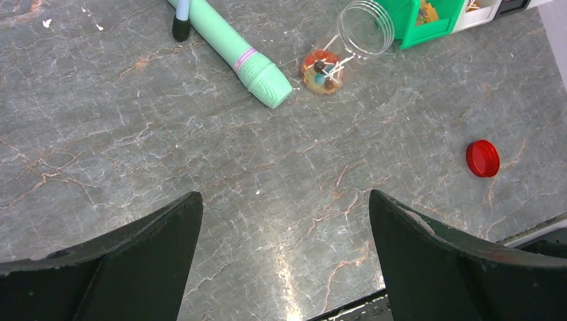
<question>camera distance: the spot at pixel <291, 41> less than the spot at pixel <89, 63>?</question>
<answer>No.</answer>
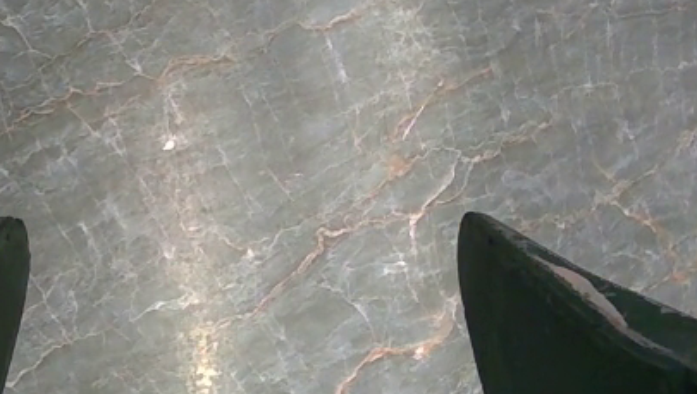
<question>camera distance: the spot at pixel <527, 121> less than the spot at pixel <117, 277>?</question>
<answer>No.</answer>
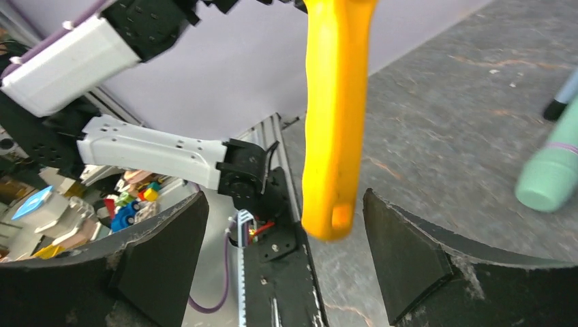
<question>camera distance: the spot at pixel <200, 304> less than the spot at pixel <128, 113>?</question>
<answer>Yes.</answer>
